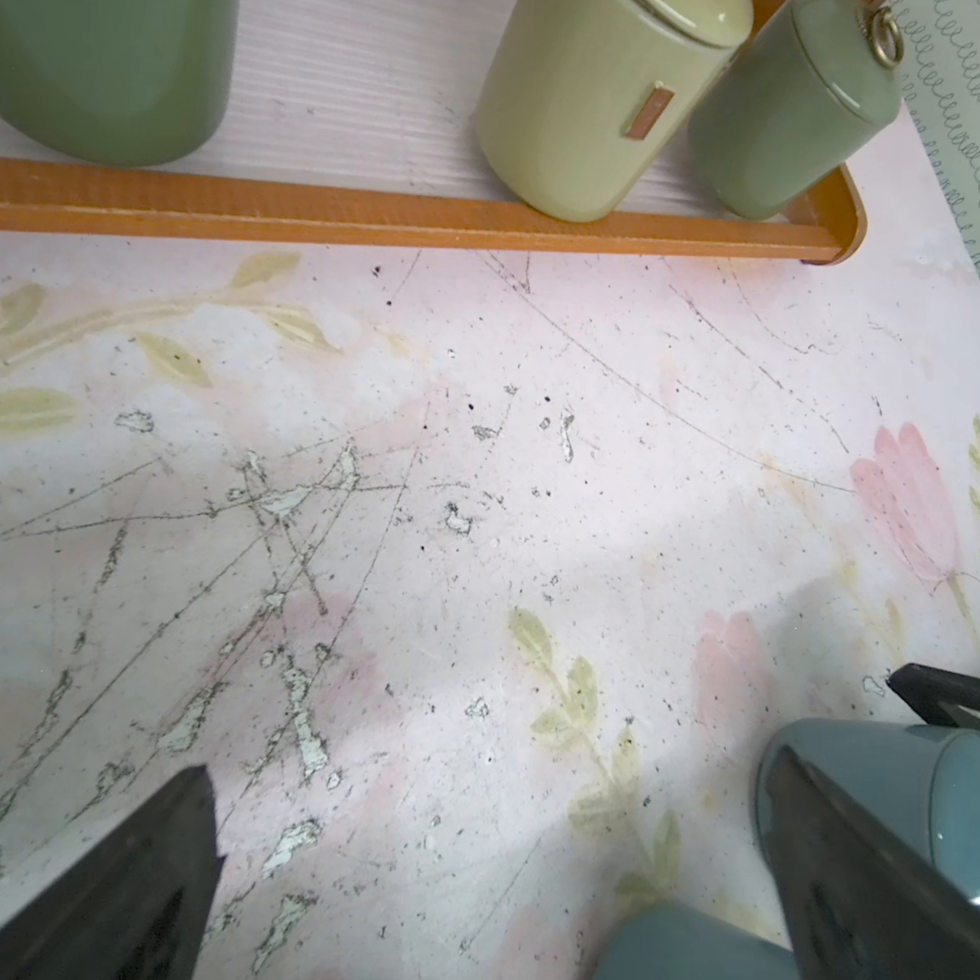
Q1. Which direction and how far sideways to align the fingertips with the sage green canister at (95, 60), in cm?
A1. I'd say 10.1 cm left.

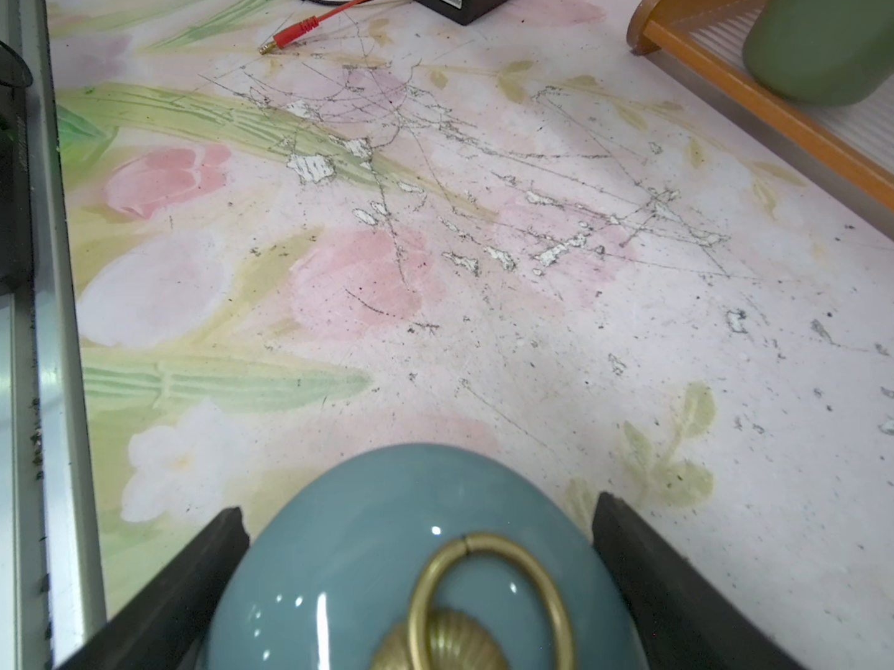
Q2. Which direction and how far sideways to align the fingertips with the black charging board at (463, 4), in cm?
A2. I'd say 3.1 cm right.

